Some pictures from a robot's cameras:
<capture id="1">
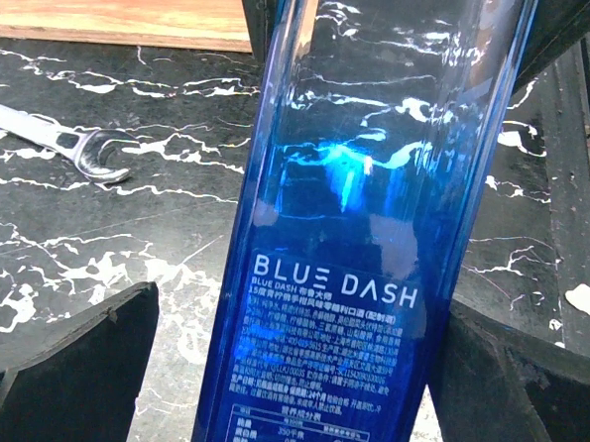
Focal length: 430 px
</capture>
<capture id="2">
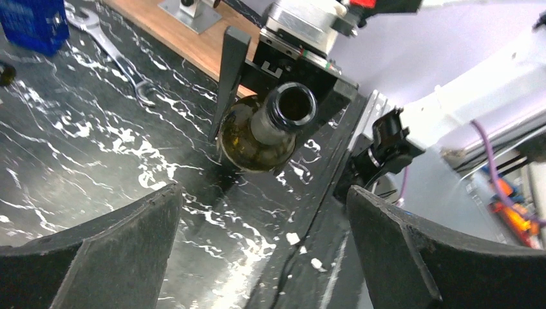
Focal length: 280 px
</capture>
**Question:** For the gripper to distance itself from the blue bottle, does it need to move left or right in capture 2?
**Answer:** right

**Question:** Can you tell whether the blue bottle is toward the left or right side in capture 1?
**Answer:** right

